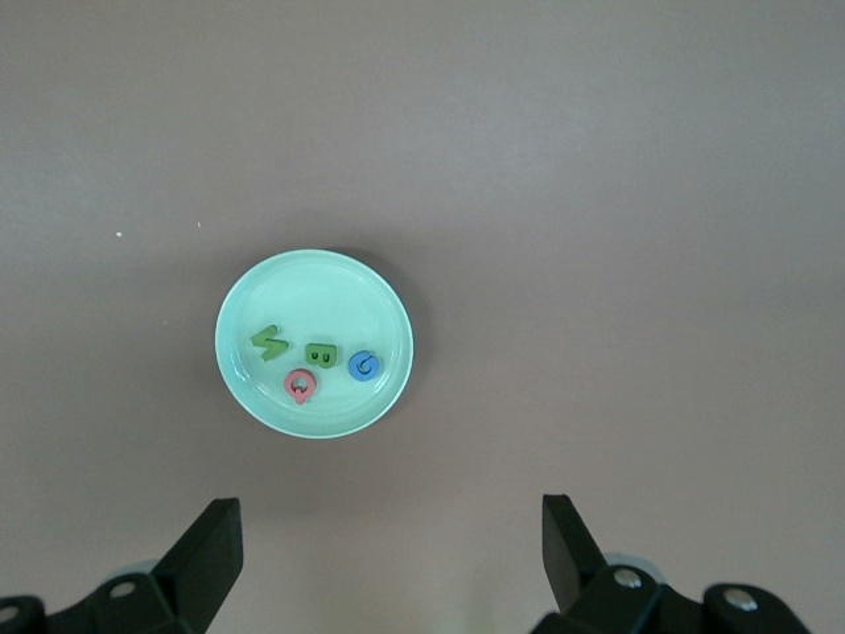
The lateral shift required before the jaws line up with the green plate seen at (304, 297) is 11 centimetres left.
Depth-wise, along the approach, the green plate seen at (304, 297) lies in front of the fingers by 37 centimetres.
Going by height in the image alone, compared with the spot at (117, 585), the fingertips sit higher.
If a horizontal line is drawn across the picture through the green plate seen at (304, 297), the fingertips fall below it.
